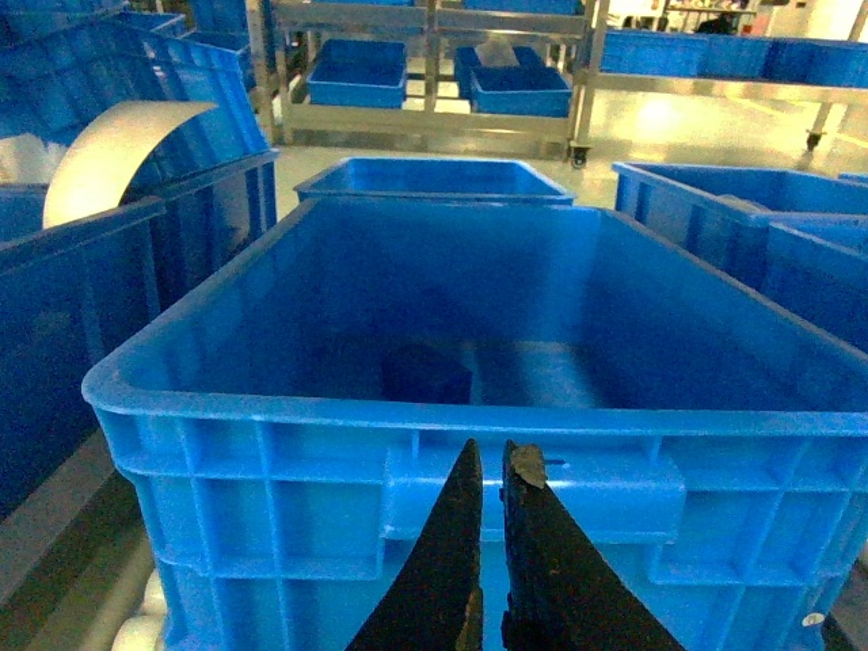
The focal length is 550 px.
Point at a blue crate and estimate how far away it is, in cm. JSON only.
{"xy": [423, 179], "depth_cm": 98.4}
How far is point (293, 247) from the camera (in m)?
0.45
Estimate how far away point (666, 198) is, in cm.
78.6
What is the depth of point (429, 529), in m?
0.08
